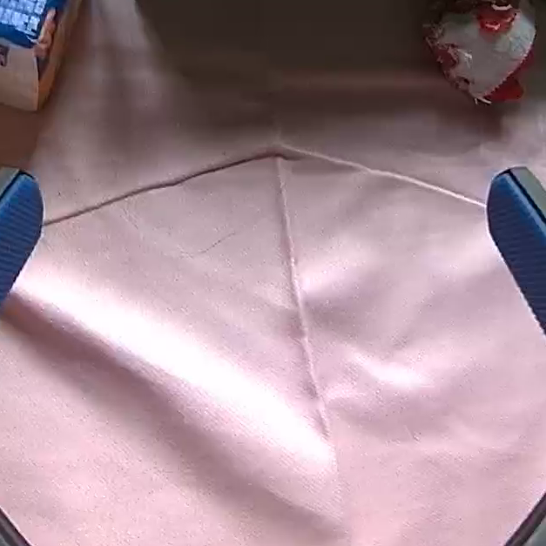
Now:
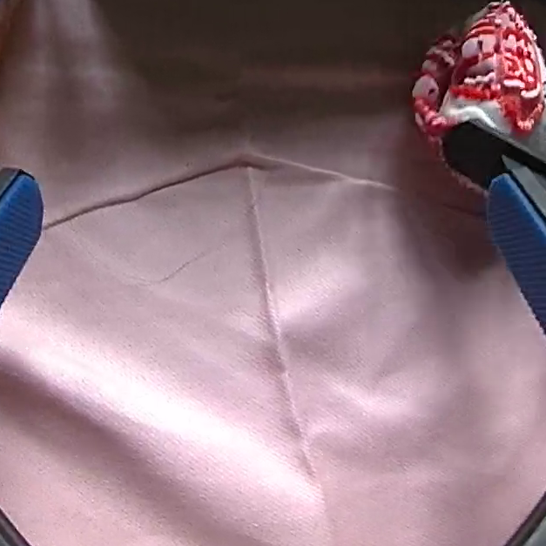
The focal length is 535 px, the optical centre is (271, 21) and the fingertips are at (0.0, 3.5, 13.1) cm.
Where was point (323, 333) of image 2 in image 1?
[342, 305]
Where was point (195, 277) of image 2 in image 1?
[228, 251]
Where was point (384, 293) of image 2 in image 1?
[400, 272]
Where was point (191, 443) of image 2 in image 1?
[218, 397]
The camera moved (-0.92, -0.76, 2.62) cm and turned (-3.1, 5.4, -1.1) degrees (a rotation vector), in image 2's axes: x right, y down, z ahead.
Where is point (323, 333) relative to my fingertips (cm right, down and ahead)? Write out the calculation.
Match in image 1: (342, 305)
Lens distortion: too large to triangulate
Depth by eye: about 14.6 cm
Right of the camera: about 1.6 cm
Down from the camera: about 9.7 cm
From the fingertips = (right, down, depth) - fingertips = (1.6, 9.7, 14.6) - (0.0, 3.5, 13.1) = (1.6, 6.2, 1.5) cm
Between the fingers? no
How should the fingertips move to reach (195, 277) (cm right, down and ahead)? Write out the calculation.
Match in image 1: (228, 251)
Lens distortion: too large to triangulate
Depth by eye: about 14.4 cm
Right of the camera: about -2.2 cm
Down from the camera: about 7.5 cm
From the fingertips = (right, down, depth) - fingertips = (-2.2, 7.5, 14.4) - (0.0, 3.5, 13.1) = (-2.2, 4.0, 1.3) cm
Between the fingers? no
